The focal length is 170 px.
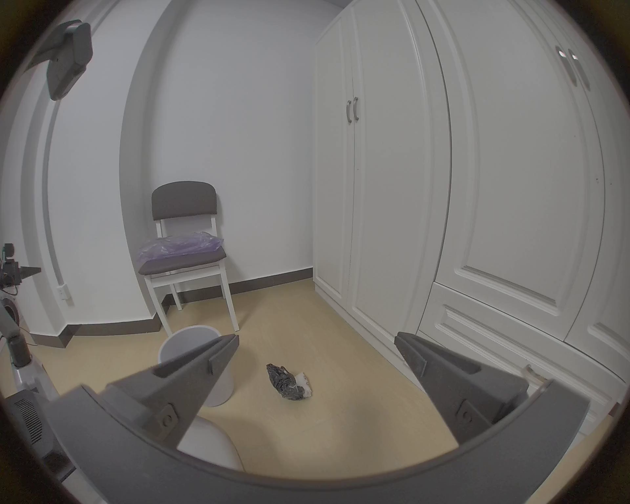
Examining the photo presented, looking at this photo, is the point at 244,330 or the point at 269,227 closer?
the point at 244,330

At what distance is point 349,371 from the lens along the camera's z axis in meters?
0.61

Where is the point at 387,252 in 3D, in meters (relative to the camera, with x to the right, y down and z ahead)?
(0.265, -0.001, 0.587)

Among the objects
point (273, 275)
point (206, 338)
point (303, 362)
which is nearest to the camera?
point (206, 338)

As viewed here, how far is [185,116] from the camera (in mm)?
701

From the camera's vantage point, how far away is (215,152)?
863 mm

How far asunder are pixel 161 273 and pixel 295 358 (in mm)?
685

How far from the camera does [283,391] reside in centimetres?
44.1

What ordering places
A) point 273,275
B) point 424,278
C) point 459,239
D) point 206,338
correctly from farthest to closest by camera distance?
point 273,275
point 206,338
point 424,278
point 459,239

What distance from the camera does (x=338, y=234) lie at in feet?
2.78

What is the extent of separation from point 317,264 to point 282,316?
1.287ft

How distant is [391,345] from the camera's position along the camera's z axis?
59.3cm

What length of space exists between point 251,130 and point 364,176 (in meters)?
0.84

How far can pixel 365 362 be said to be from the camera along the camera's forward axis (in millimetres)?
649

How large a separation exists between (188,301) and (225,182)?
85.6 centimetres

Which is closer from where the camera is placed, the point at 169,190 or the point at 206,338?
the point at 206,338

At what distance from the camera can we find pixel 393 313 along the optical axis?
589mm

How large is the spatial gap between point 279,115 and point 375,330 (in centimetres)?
140.8

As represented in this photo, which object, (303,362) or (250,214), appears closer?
(303,362)

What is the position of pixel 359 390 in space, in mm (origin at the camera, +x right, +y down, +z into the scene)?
(174, 520, 523)

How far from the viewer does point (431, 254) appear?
43.0 centimetres

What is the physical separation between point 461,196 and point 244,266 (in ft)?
4.01

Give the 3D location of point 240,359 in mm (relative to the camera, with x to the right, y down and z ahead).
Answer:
(-330, 478, 650)
